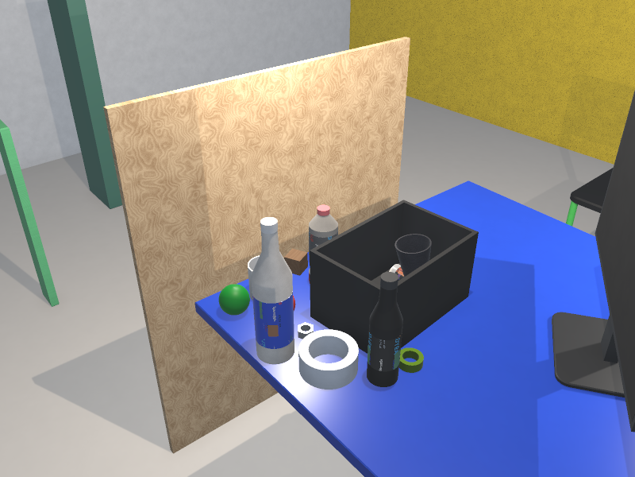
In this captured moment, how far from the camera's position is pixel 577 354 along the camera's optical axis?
1.20 meters

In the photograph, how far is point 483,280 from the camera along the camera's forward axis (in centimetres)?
142.9

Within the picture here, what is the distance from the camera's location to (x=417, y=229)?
4.583 ft

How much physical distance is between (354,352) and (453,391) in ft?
0.64

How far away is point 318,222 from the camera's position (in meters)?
1.42

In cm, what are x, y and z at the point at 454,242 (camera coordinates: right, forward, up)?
(29.8, 133.3, -0.8)

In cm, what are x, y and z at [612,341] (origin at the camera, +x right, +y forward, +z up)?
(55.8, 116.0, -19.4)

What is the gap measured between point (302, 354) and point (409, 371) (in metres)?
0.21

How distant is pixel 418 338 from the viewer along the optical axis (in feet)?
4.13

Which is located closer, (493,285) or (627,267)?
(627,267)

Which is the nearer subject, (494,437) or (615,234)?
(494,437)

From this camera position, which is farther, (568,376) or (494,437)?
(568,376)

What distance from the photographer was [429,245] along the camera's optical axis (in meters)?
1.31

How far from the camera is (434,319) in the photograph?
1.30m

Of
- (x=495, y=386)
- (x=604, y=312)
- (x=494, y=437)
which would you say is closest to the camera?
(x=494, y=437)

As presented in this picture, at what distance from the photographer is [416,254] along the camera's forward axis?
4.253ft

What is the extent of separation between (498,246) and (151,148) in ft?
2.92

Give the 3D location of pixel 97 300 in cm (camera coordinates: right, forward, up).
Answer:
(-94.8, 263.8, -26.8)

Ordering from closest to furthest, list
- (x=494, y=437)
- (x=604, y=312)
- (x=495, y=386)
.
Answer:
(x=494, y=437) < (x=495, y=386) < (x=604, y=312)

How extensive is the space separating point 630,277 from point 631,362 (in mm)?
156

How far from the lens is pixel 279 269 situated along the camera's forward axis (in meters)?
1.10

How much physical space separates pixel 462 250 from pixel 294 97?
26.98 inches

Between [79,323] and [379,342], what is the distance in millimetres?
1797
